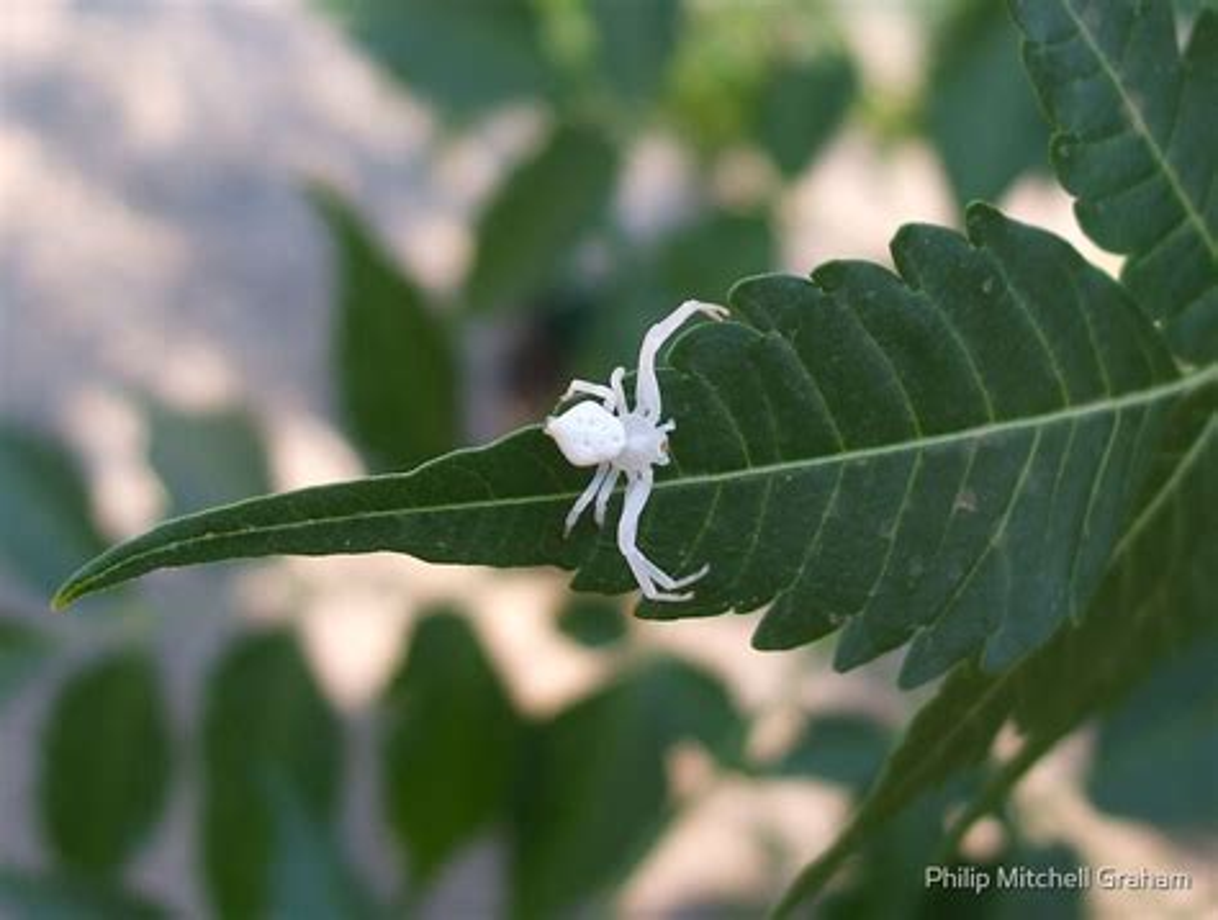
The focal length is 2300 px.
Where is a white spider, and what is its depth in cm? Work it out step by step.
Position in the image: (625, 448)
Edge pixels: (643, 594), (651, 327)
Size in pixels = √((651 − 643)² + (594 − 327)²) = 267 px
Actual size ≈ 1.4 cm
Distance = focal length × actual size ÷ size in pixels = 2300 × 1.4 ÷ 267 = 12.1 cm
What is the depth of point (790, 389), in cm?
11.4
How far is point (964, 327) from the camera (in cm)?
11.6
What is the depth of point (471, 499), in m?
0.110
